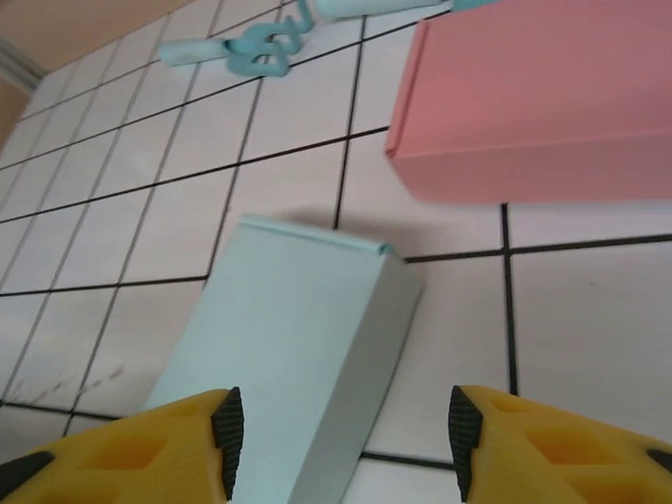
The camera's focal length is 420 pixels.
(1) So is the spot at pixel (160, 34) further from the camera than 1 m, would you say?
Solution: no
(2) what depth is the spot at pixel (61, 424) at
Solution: I'd estimate 0.300 m.
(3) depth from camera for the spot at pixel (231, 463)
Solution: I'd estimate 0.087 m.
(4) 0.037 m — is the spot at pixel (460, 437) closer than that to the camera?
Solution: no
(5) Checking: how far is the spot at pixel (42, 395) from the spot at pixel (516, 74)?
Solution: I get 0.396 m.
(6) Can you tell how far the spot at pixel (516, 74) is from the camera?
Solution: It's 0.196 m away.
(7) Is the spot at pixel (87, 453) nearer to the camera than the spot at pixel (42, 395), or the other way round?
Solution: It looks like the spot at pixel (87, 453) is nearer.
